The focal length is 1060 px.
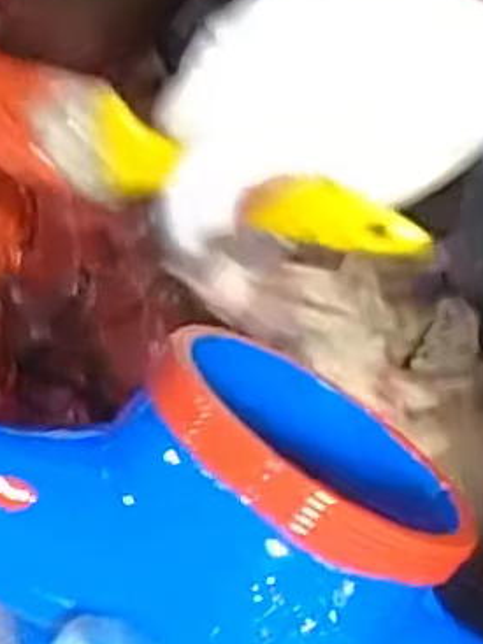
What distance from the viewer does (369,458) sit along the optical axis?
0.252m

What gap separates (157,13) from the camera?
82.2cm

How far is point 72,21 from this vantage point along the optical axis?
81.8 centimetres

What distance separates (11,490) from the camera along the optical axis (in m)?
0.207

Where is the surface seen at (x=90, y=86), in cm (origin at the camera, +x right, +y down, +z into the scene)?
(-5.1, -7.7, 36.6)

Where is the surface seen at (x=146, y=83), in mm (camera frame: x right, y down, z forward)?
(-65, -157, 741)

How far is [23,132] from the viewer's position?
37.5cm

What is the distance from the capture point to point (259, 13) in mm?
379

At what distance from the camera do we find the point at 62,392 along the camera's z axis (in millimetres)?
671

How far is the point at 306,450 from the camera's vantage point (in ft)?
0.817

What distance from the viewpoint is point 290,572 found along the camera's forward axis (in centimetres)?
20.6
